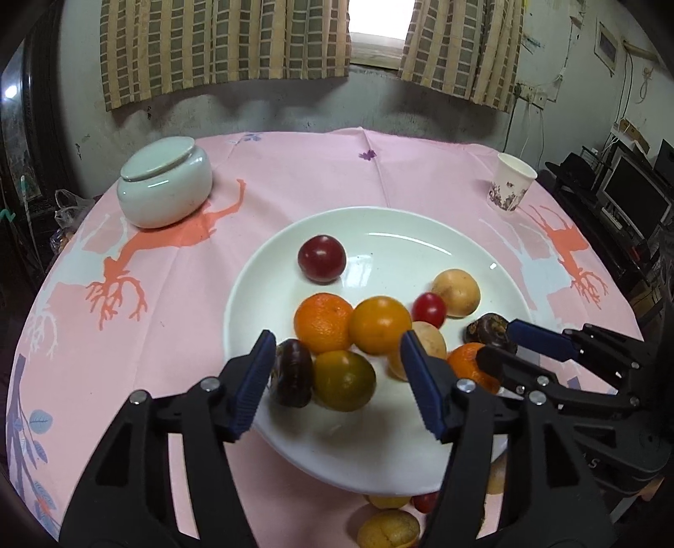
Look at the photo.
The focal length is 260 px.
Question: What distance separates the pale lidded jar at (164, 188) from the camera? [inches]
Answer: The depth is 9.3 in.

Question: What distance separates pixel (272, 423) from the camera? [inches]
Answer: The depth is 5.1 in.

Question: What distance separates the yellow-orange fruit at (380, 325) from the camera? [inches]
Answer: The depth is 5.8 in.

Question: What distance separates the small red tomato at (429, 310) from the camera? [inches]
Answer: The depth is 7.0 in.

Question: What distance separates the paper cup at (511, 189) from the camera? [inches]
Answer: The depth is 12.3 in.

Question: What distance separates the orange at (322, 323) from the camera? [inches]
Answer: The depth is 6.5 in.

